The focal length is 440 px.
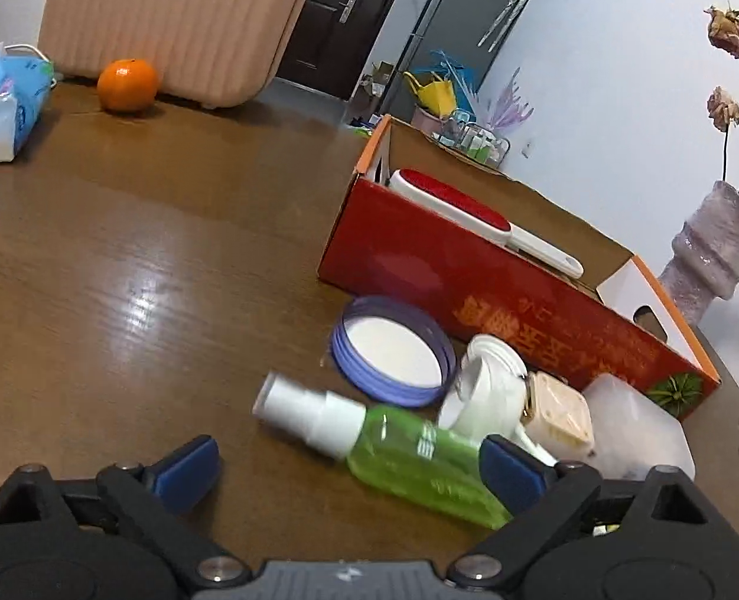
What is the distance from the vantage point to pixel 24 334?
0.148 meters

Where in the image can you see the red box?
[471, 273]

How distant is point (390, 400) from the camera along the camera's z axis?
0.677 ft

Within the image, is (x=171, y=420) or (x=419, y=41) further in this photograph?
(x=419, y=41)

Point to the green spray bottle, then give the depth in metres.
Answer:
(400,456), 0.157 metres

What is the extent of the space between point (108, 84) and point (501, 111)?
2.226m

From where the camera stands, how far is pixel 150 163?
0.986 feet

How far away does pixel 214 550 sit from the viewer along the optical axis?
0.199 ft

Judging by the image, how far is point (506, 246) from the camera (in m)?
0.445

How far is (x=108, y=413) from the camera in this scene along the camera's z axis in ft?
0.468

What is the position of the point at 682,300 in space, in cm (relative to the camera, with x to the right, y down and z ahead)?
(48.0, -0.8, 55.3)

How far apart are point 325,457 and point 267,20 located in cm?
41.6

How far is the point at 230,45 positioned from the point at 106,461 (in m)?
0.416

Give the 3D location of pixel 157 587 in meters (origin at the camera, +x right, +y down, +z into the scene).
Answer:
(-0.030, 0.040, 0.047)

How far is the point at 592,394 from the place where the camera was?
9.72 inches

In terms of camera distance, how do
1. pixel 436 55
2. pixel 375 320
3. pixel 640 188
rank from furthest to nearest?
pixel 436 55 → pixel 640 188 → pixel 375 320

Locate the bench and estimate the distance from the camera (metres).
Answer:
(58, 291), 0.174 metres

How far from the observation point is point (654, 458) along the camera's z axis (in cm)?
20.9

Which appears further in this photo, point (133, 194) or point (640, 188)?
point (640, 188)

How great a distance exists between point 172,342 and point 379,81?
13.108 feet
